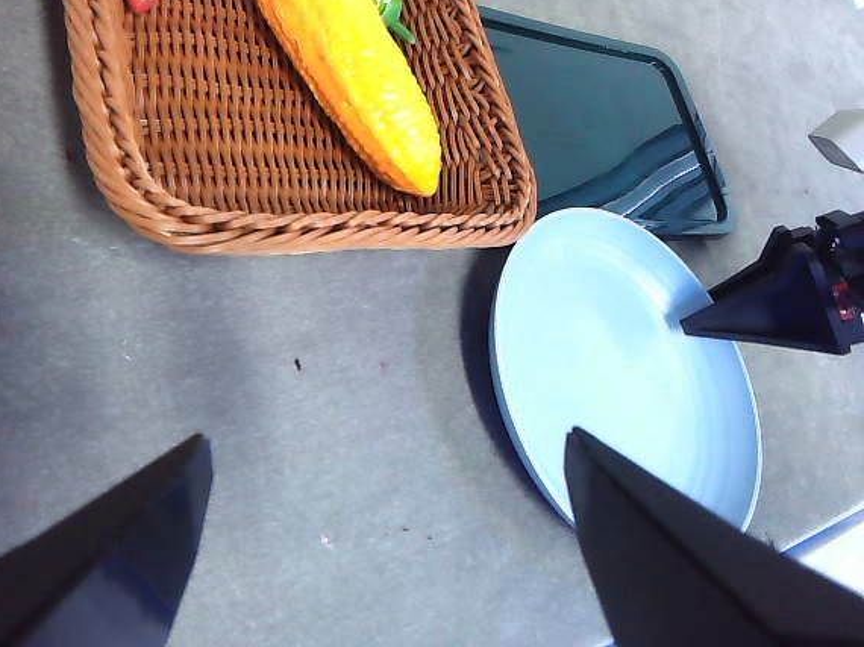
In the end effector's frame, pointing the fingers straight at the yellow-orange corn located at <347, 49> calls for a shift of 2cm left and 6cm up.
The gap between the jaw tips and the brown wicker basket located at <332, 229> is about 15cm.
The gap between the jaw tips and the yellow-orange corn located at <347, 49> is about 23cm.
